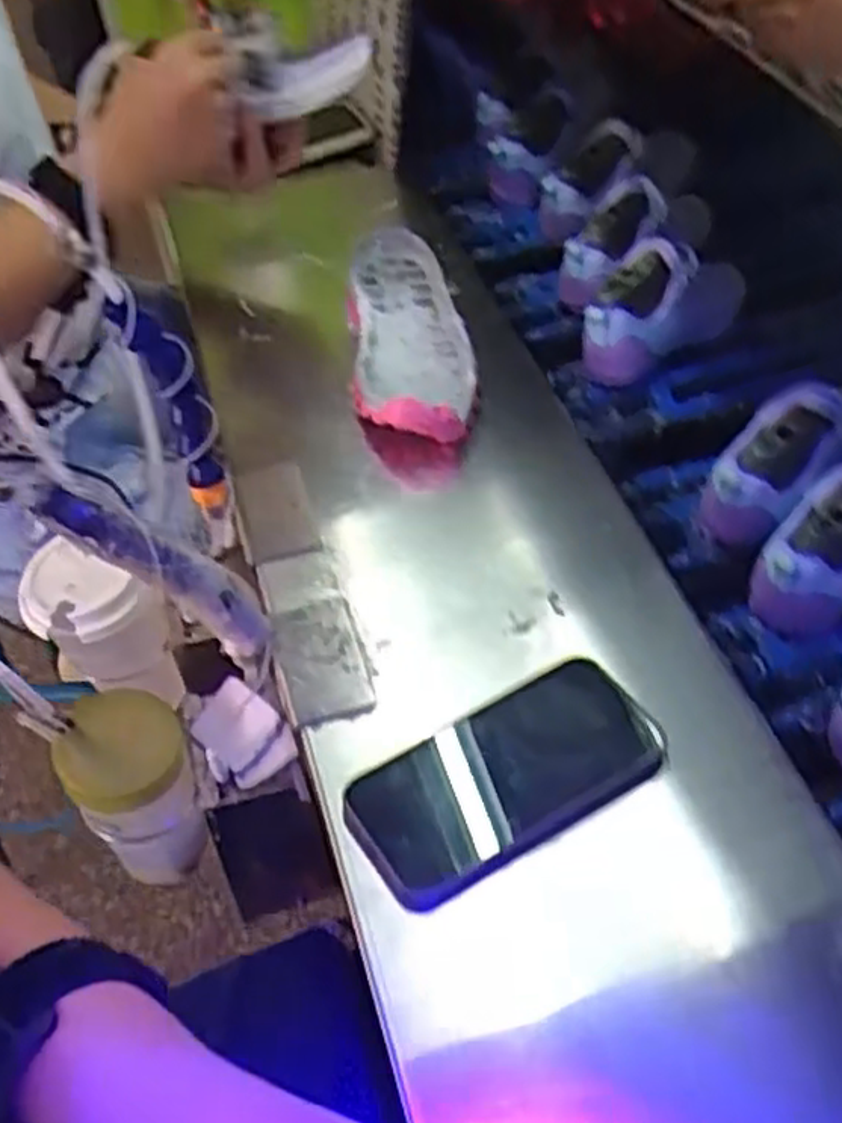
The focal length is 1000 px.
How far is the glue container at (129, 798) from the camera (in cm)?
63.5
